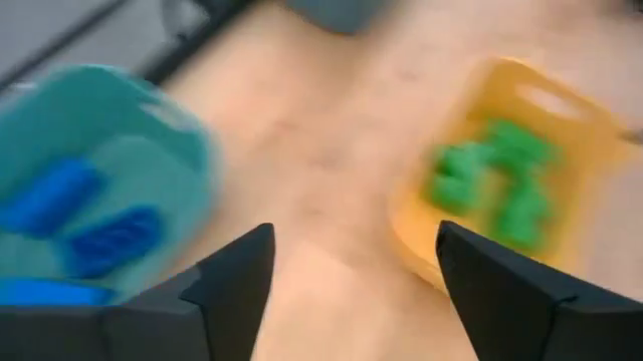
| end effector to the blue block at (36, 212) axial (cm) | 12.1 |
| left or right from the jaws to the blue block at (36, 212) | left |
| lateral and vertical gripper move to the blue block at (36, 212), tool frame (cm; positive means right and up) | [-22.5, -4.7] |
